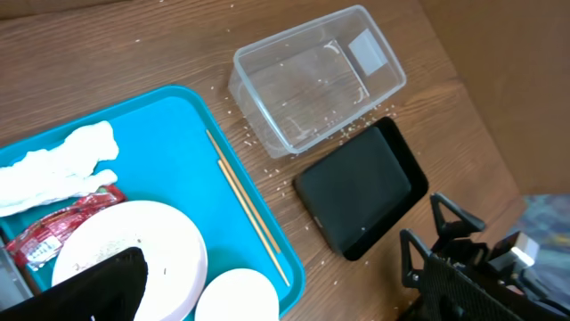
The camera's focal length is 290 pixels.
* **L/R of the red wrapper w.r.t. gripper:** Left.
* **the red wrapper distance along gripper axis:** 0.196 meters.
